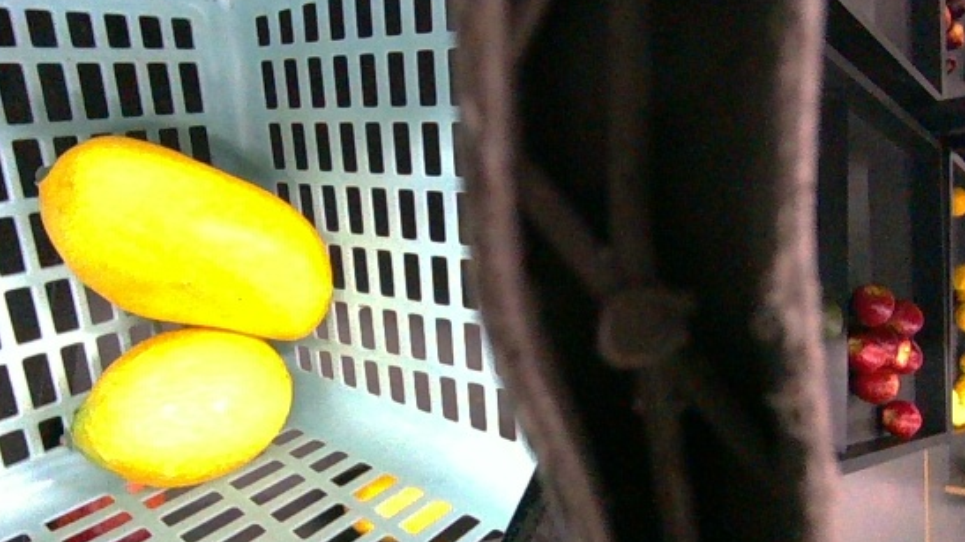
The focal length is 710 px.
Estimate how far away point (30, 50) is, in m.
0.249
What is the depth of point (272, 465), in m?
0.298
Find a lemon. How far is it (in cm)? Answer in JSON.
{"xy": [182, 408], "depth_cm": 25.8}
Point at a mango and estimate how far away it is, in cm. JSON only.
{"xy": [179, 239], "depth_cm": 23.9}
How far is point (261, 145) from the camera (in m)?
0.308
